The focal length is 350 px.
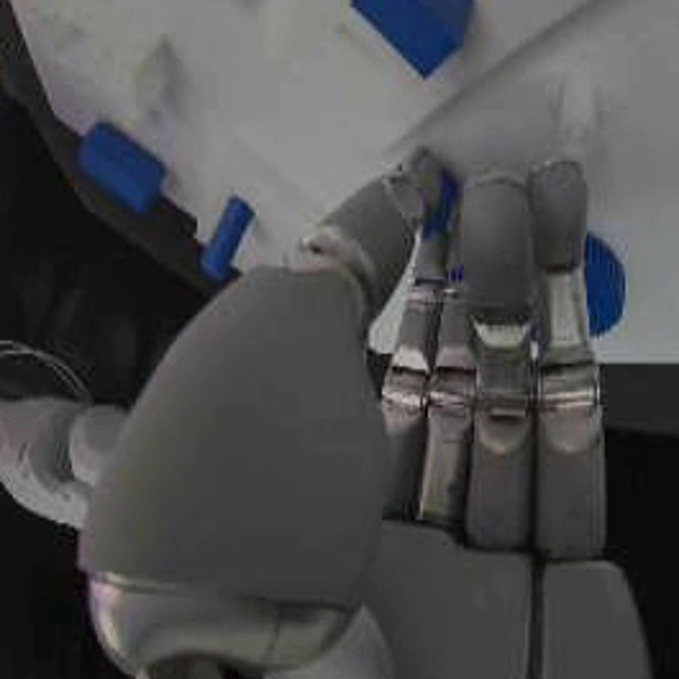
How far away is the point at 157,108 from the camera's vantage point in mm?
169

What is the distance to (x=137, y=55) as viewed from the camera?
0.378 ft

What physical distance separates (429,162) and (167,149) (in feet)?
0.595

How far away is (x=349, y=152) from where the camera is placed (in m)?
0.136

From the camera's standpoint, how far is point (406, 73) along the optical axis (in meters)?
0.085

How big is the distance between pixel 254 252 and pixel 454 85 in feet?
0.650

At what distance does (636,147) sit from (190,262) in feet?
1.867

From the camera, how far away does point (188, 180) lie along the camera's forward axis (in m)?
0.230

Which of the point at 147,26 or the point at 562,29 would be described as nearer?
the point at 562,29

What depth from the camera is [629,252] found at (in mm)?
103

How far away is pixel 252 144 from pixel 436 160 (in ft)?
0.309

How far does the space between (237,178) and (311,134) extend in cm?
6.0

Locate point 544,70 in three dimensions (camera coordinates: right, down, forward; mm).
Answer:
(53, -56, 71)

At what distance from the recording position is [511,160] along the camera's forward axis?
0.102m

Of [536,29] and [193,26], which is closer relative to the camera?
[536,29]

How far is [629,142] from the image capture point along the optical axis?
72 millimetres

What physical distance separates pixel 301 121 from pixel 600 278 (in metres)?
0.129

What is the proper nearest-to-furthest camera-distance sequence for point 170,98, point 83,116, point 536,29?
point 536,29
point 170,98
point 83,116

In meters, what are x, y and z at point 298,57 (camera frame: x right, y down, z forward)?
(-0.014, -0.075, 0.102)

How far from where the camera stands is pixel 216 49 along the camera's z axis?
0.381ft

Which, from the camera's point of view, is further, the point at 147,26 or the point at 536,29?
the point at 147,26

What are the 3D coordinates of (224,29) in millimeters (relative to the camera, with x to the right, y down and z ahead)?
(-44, -92, 106)

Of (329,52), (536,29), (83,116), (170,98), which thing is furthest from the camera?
(83,116)
